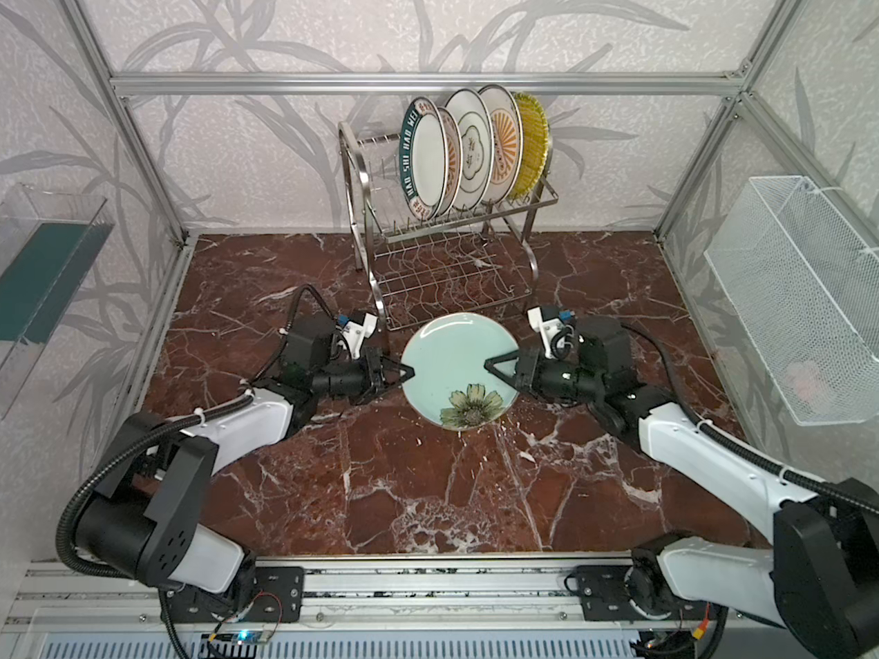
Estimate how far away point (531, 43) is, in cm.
93.7
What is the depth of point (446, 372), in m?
0.83
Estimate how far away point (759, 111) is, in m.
0.94
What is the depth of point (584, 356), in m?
0.69
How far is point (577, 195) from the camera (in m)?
1.22
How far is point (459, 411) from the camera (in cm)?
80.3
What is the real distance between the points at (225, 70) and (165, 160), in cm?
27.5
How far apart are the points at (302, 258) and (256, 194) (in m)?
0.19
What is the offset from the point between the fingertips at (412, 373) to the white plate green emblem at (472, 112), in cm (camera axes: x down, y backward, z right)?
-43.2, 0.2, 9.9
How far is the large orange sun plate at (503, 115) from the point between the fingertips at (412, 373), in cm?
45.5
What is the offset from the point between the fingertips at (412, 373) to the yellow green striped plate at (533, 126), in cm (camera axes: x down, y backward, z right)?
-41.2, -0.6, 20.2
